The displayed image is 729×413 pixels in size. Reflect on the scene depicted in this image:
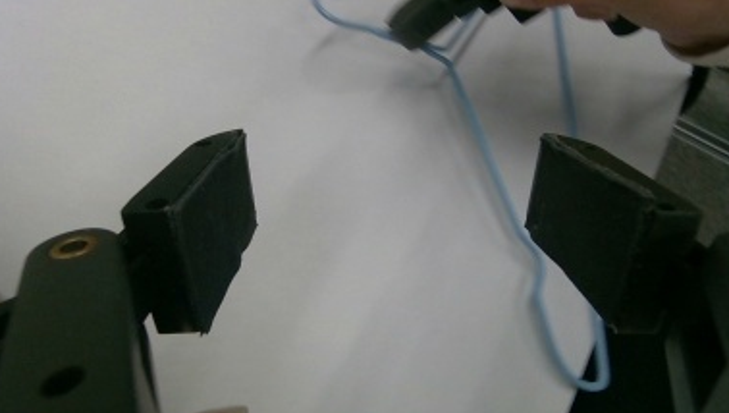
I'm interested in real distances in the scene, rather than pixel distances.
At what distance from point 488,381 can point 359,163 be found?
0.468 ft

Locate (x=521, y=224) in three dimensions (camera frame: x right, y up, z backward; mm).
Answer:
(96, -11, -255)

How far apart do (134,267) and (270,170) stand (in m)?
0.183

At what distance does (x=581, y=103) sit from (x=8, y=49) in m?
0.400

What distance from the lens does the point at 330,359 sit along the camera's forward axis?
0.686 ft

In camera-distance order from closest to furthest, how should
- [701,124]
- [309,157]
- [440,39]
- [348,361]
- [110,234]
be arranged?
[110,234] < [348,361] < [309,157] < [440,39] < [701,124]

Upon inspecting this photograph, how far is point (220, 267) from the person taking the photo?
3.64 inches

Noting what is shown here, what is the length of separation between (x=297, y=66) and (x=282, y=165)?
0.270 feet

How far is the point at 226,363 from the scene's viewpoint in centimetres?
20.3

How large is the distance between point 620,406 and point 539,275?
77mm

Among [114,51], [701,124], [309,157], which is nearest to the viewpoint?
[309,157]

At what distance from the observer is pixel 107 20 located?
0.295 meters

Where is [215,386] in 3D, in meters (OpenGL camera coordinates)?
(-0.070, -0.085, -0.198)

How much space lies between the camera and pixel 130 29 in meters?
0.293

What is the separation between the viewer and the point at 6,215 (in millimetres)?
224

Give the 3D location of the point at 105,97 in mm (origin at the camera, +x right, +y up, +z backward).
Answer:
(-166, 70, -265)

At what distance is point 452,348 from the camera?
0.715ft

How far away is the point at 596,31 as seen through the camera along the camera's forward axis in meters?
0.341

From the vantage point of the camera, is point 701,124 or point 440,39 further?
point 701,124

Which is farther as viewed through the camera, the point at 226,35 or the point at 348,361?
the point at 226,35

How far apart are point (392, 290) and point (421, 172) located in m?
0.079

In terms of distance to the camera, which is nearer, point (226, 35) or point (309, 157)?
point (309, 157)

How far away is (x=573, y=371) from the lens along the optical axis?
0.219m
